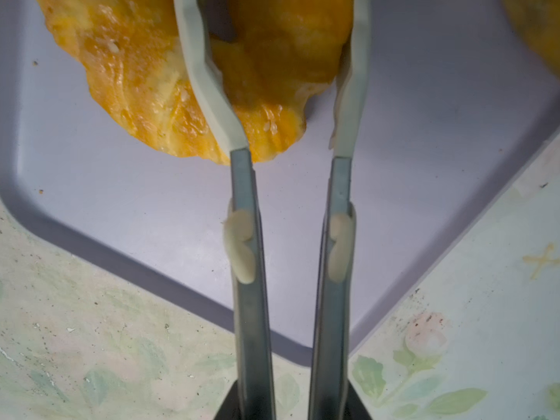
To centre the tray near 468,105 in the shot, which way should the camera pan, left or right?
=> Right.
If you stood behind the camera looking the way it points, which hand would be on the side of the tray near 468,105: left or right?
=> Right.
